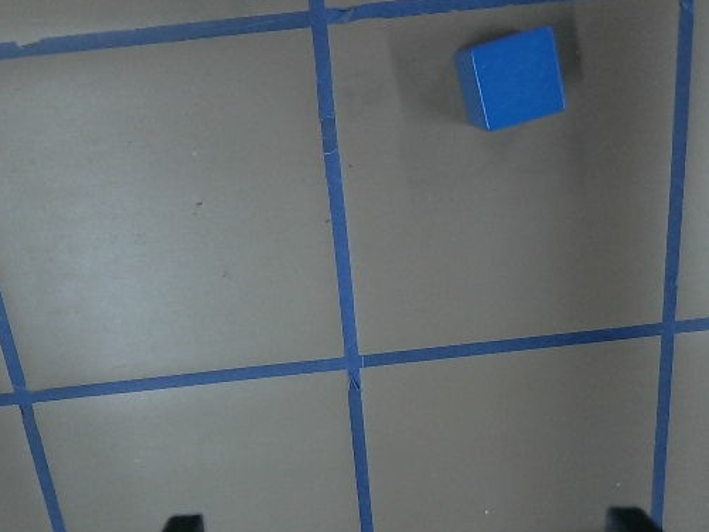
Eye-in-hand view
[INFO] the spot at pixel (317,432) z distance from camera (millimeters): 504
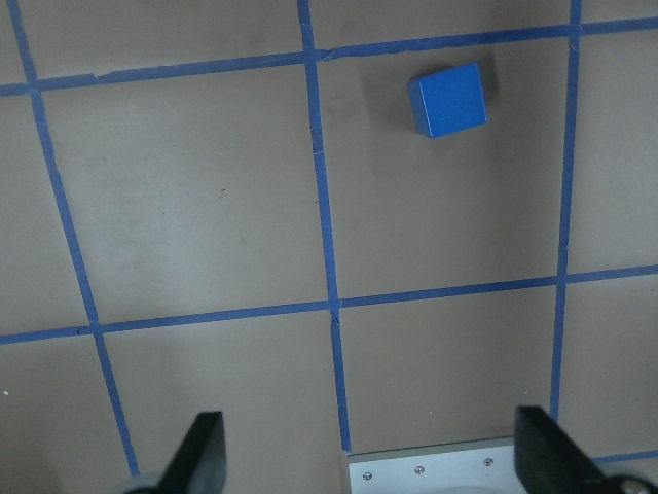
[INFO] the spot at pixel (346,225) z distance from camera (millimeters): 471
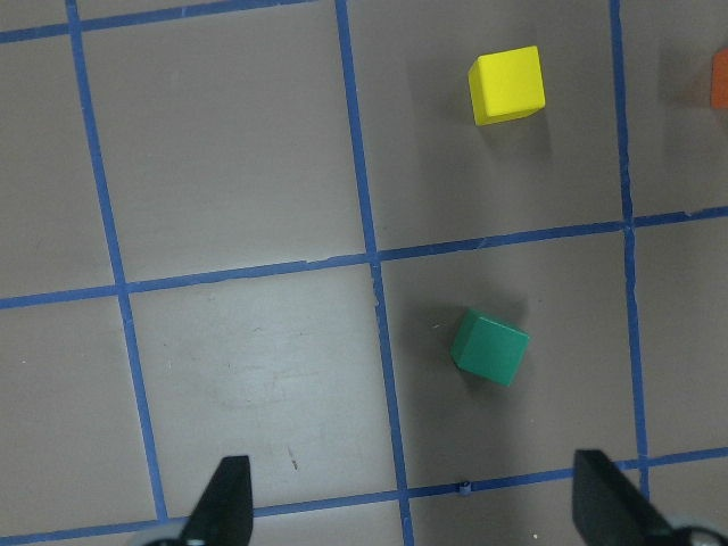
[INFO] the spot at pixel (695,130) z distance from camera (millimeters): 486
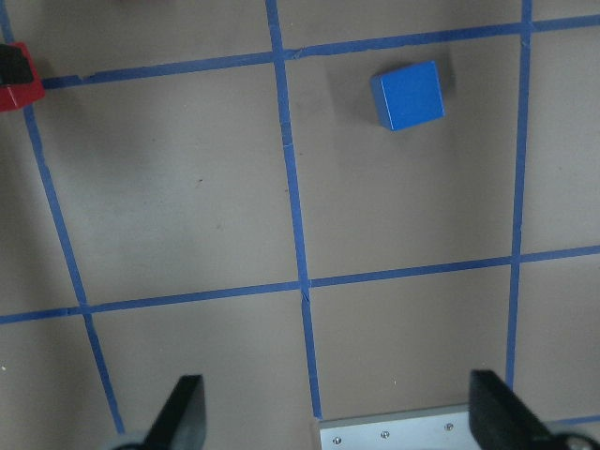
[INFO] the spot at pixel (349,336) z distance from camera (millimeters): 510
